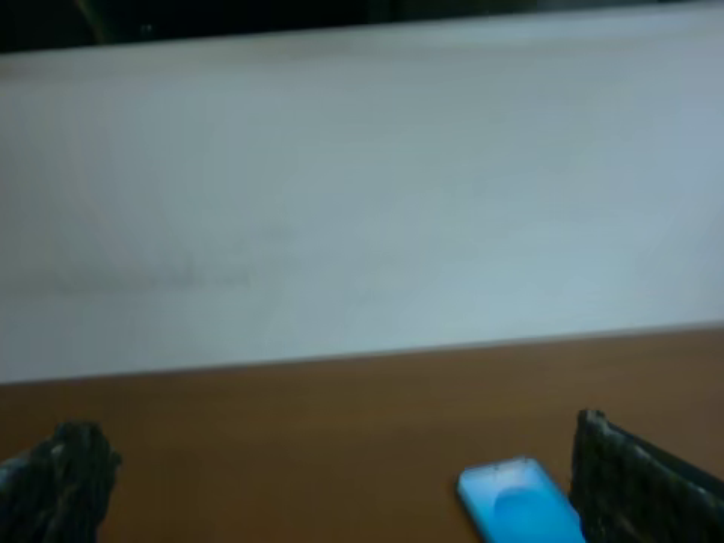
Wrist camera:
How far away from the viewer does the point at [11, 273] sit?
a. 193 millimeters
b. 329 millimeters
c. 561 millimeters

c

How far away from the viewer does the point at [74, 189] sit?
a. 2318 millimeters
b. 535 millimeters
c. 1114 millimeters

b

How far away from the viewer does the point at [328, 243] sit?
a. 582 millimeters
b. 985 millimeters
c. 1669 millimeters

a

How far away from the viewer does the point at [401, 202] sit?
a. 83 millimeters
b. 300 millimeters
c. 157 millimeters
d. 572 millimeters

d

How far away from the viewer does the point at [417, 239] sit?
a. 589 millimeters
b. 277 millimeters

a

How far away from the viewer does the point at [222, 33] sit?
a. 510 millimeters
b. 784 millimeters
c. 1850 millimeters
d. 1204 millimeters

a

